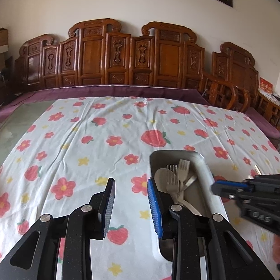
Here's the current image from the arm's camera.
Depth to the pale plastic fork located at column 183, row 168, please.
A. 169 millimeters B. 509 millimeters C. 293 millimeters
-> C. 293 millimeters
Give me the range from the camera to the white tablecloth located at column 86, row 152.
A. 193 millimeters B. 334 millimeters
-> B. 334 millimeters
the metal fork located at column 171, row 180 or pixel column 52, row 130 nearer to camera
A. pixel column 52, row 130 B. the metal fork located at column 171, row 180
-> B. the metal fork located at column 171, row 180
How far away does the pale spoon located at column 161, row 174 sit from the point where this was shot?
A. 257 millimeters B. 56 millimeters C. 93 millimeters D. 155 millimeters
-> A. 257 millimeters
